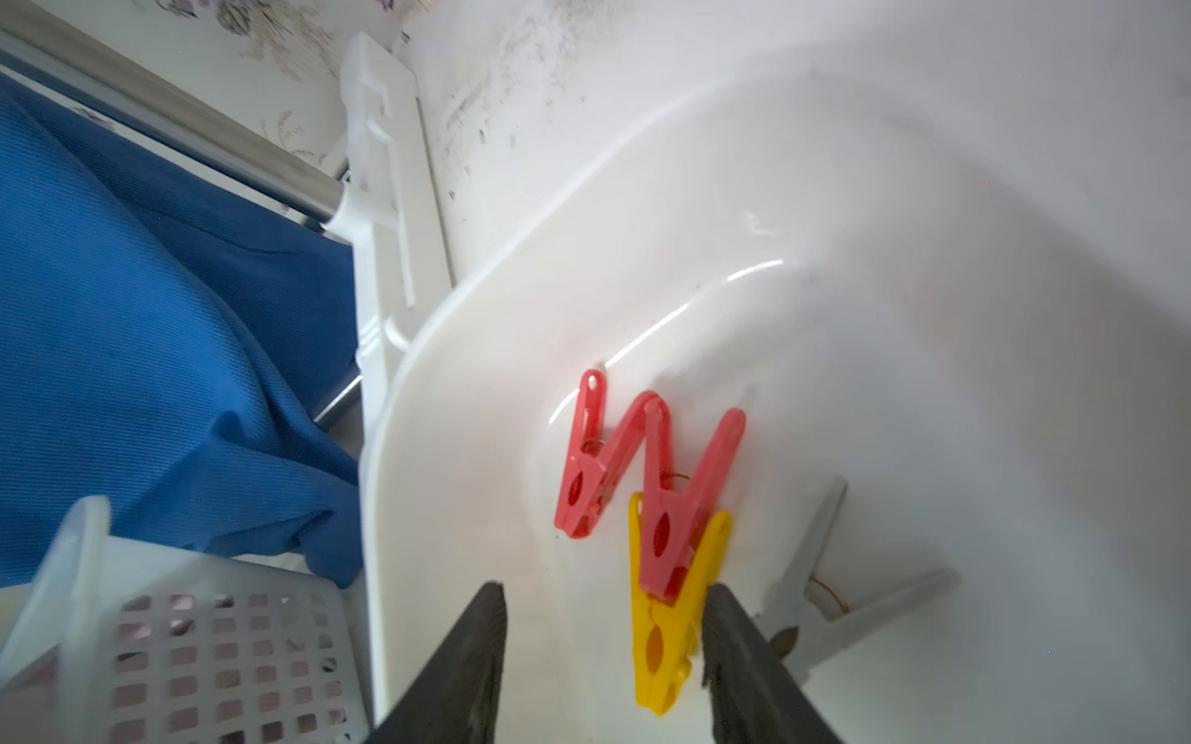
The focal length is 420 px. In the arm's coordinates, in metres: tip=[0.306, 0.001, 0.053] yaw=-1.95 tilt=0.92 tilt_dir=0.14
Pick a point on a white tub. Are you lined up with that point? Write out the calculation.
White tub: pixel (902, 323)
Where the gripper would land, going straight down: (662, 587)
Offset right in the image ~ 0.068 m
Offset up in the image ~ 0.062 m
Image right, in the arm's axes = (cos(yaw), sin(yaw)) = (cos(-1.95), sin(-1.95)) = (-0.370, -0.929)
Image up, in the arm's axes = (-sin(yaw), cos(yaw)) = (0.929, -0.370)
Move = offset right * image right + offset up * image up = 0.068 * (-0.370, -0.929) + 0.062 * (0.929, -0.370) = (0.032, -0.086) m
New position = tip + move = (0.306, 0.001) + (0.032, -0.086) = (0.338, -0.085) m
Distance to move = sqrt(0.032**2 + (-0.086)**2) = 0.092 m
Lined up (within 0.02 m)? 0.092 >= 0.02, so no
